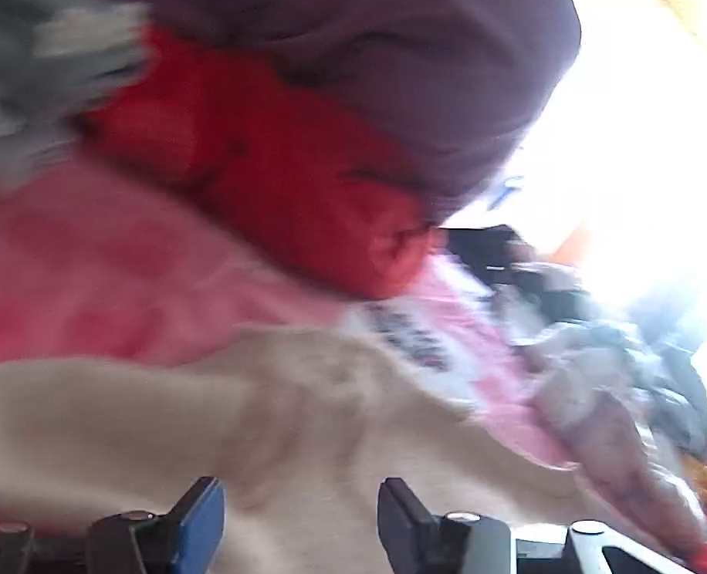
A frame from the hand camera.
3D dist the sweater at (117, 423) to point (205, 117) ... 316 mm
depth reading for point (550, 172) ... 3452 mm
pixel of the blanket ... (71, 277)
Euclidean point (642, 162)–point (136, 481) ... 3727 mm
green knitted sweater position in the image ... no green knitted sweater in this image
